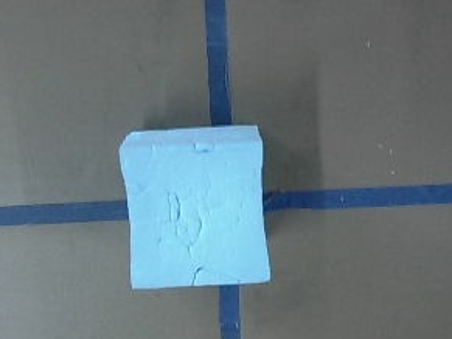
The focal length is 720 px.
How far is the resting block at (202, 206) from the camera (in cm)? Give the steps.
True span: about 5.4 cm
Edge pixels: (129, 211), (261, 203)
Span in pixels = sqrt((261 - 129)^2 + (211 - 203)^2) = 132 px
Depth = focal length * true span / span in pixels = 720 * 5.4 / 132 = 29.5 cm
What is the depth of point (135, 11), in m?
0.33
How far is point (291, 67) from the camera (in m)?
0.34
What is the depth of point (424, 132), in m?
0.35
